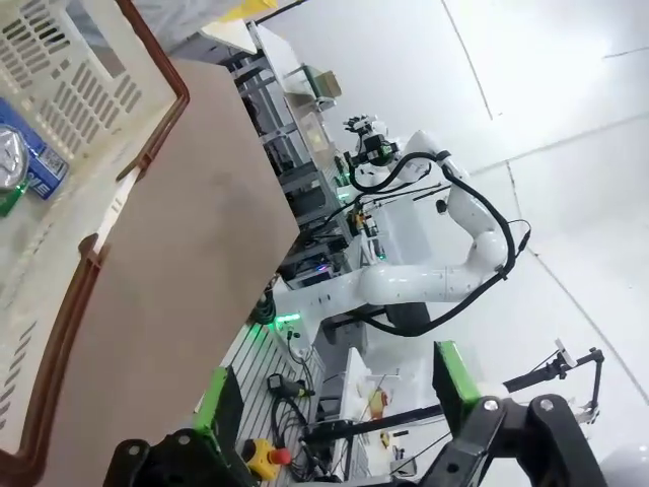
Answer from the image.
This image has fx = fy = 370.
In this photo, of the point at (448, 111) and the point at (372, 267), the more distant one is the point at (448, 111).
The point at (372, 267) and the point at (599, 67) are four hundred thirty-nine centimetres apart.
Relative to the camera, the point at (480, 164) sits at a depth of four hundred eleven centimetres.
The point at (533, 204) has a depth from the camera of four hundred eleven centimetres.
